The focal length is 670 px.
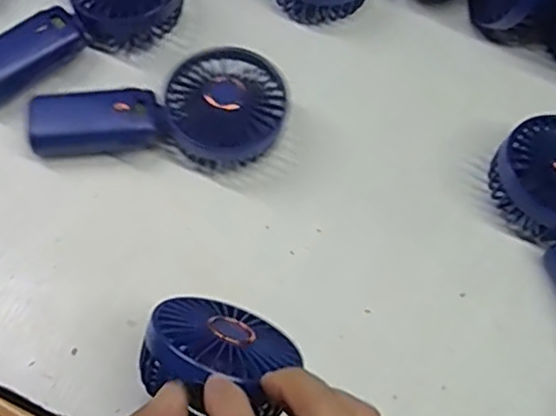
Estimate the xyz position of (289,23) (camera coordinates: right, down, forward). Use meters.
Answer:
(0.008, -0.152, 0.567)

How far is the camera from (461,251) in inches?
19.47

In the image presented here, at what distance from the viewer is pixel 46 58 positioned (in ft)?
1.60

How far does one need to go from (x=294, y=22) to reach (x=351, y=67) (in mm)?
61

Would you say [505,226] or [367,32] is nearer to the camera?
[505,226]

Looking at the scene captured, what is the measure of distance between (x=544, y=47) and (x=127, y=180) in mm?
367

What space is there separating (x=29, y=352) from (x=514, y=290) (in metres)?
0.33

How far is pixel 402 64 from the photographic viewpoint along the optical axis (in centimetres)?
57.0

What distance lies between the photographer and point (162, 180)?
48.4 cm

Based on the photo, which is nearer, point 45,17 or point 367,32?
point 45,17

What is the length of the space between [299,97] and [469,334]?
0.22 meters

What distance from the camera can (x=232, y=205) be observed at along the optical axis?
19.00 inches

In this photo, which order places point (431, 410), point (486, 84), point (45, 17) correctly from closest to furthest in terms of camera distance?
point (431, 410) → point (45, 17) → point (486, 84)

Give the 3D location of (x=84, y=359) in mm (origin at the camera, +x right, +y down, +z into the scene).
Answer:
(-126, 99, 420)

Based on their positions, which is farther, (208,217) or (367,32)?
(367,32)

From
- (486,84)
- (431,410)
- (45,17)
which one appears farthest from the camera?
(486,84)

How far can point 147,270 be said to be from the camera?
451 millimetres

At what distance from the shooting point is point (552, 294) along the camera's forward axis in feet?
1.58

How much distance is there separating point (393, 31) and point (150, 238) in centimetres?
27.8

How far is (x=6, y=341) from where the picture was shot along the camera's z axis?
420 mm

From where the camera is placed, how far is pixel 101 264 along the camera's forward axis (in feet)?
1.47

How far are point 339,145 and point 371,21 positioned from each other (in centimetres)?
12.5

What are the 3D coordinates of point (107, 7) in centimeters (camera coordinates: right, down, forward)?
(-12.8, -15.0, 50.2)
